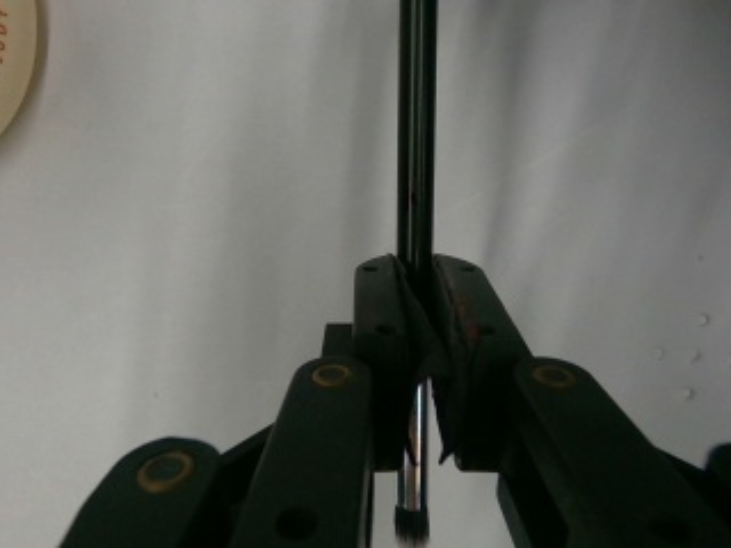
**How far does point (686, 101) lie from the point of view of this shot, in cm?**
About 12.9 cm.

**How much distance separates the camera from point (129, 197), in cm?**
Roughly 16.0 cm from the viewpoint.

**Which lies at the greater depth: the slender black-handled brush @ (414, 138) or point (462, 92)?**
Point (462, 92) is more distant.

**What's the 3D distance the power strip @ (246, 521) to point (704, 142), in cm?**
I can't see the power strip here.

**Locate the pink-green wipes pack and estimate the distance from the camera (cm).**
I can't answer that: there isn't a pink-green wipes pack in the photo.

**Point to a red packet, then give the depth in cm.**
There isn't a red packet in this view.

